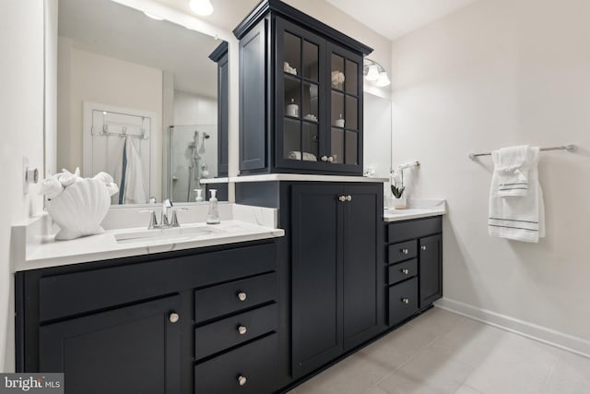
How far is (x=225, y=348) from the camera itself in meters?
1.18

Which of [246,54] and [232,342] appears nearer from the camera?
[232,342]

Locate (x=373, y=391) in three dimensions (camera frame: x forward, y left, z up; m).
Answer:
(1.46, -0.43, -1.05)

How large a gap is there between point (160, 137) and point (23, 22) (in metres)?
0.72

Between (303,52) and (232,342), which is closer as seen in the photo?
(232,342)

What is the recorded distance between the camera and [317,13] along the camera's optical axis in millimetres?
2279

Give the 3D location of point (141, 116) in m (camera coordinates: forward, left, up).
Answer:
(1.50, 0.85, 0.45)

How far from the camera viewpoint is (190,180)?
1.68 metres

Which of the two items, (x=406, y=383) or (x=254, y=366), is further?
(x=406, y=383)

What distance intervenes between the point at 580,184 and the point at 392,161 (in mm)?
1458

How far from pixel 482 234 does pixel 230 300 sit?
2180mm

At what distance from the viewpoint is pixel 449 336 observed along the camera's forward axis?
2033mm

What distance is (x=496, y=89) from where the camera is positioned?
7.27 ft

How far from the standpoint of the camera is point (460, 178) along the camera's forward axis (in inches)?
95.6

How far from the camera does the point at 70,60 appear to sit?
4.33ft

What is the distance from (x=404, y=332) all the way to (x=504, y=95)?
80.3 inches

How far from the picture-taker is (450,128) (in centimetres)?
249

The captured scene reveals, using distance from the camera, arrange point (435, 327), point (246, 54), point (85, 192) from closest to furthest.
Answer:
point (85, 192), point (246, 54), point (435, 327)

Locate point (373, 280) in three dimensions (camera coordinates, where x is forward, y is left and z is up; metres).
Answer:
(1.89, -0.55, -0.58)

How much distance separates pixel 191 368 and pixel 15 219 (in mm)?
811

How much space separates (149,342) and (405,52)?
129 inches

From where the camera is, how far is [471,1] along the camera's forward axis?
91.9 inches

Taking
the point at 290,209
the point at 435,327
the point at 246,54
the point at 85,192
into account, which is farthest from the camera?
the point at 435,327
